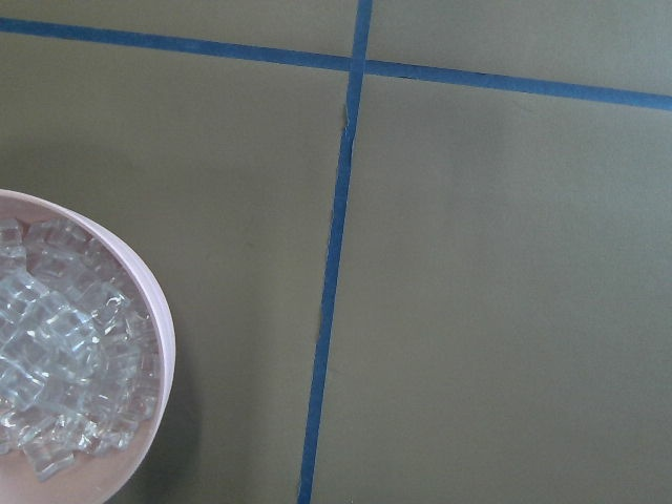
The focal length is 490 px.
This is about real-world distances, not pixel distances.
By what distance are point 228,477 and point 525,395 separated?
23.7 centimetres

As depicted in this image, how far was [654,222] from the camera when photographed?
1.174 feet

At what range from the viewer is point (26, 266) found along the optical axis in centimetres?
31.2

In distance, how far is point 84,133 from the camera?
0.358m

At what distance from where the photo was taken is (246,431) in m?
0.373

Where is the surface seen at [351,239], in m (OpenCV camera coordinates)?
(0.010, -0.008, 0.361)

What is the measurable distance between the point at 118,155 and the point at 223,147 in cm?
7.8

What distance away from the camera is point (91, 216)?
36.2cm

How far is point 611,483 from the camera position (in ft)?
1.222

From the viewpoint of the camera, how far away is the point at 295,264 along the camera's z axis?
1.192 ft

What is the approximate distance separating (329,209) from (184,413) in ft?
0.628

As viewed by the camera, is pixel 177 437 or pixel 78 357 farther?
pixel 177 437

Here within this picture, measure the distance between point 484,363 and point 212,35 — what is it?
31.6cm

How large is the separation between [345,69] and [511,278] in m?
0.197

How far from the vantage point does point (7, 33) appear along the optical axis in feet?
1.161

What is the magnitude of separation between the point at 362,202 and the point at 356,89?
0.082m

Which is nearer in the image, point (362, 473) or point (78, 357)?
point (78, 357)

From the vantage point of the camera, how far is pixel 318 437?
37.3 cm

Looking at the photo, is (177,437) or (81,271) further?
(177,437)

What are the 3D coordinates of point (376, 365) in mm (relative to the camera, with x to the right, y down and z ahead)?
(30, 88, 368)

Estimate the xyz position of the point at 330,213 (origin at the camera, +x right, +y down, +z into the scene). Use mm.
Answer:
(-5, -27, 360)
